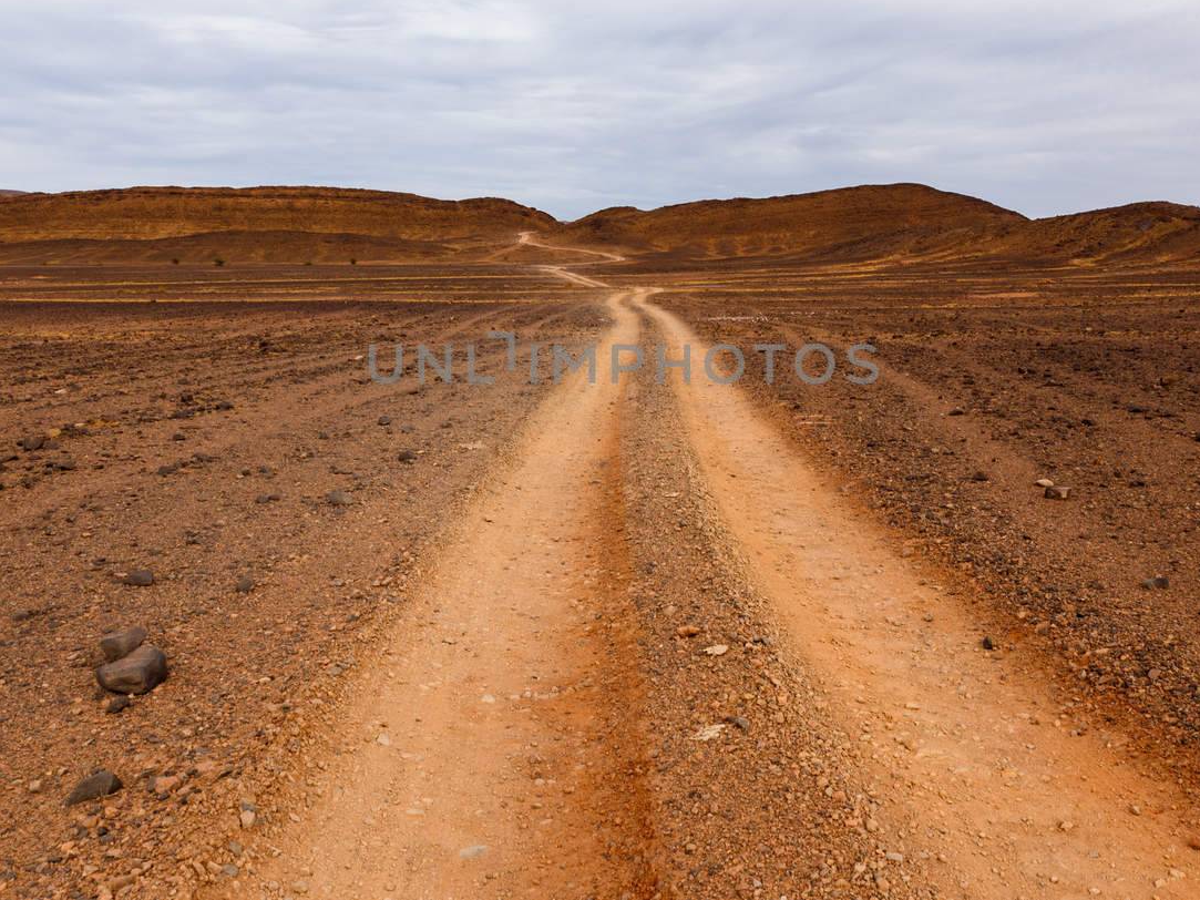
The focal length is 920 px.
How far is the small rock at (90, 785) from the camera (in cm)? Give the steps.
Opposite edges: (66, 802), (118, 775)
Real size: about 23.5 cm
Size in pixels = sqrt((118 - 66)^2 + (802 - 775)^2) = 59 px
Distance = focal length * real size / size in pixels = 920 * 23.5 / 59 = 366.4 cm
